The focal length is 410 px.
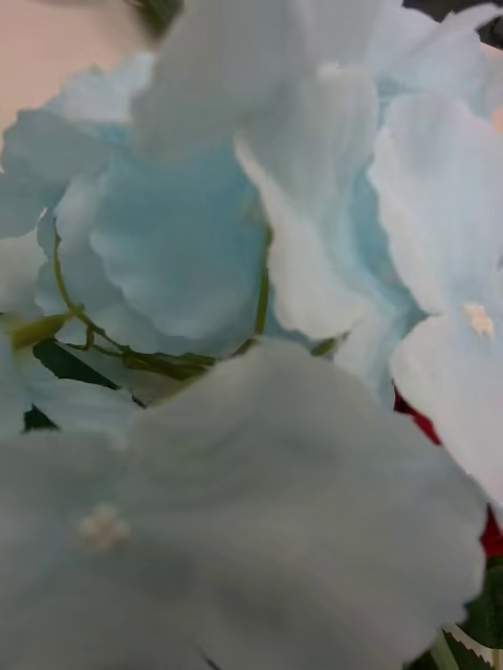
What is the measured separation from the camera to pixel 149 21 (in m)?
0.211

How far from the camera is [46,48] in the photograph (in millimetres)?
172

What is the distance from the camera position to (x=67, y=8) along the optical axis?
0.187m
